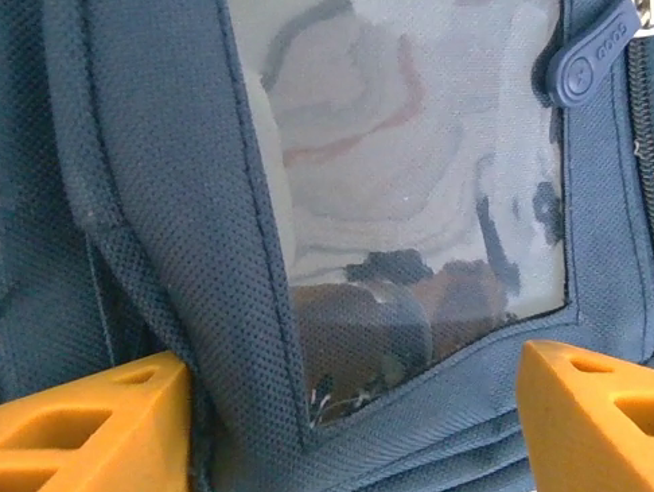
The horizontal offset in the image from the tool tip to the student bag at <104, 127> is 36 millimetres left.
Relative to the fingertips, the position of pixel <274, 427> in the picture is lower.
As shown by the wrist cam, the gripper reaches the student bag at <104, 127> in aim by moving up.
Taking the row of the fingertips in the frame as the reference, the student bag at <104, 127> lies above it.
